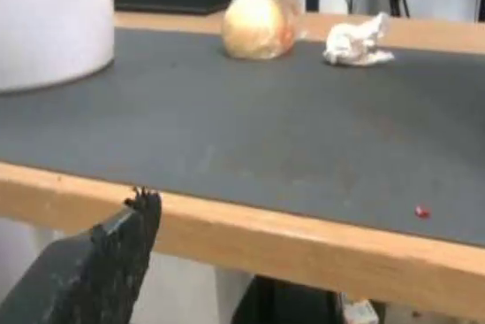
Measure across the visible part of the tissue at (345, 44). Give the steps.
Real span ~ 6.2 cm
Opposite edges: (325, 47), (380, 39)
Span in the image = sqrt((380 - 325)**2 + (47 - 39)**2) = 56 px
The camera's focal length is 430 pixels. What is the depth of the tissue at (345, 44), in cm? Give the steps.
Distance = focal length * real span / span in the image = 430 * 6.2 / 56 = 47.6 cm
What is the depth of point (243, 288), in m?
1.339
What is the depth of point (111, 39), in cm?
48.3
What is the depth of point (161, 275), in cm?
123.4
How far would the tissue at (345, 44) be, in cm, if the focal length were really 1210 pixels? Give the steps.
Distance = focal length * real span / span in the image = 1210 * 6.2 / 56 = 134.0 cm
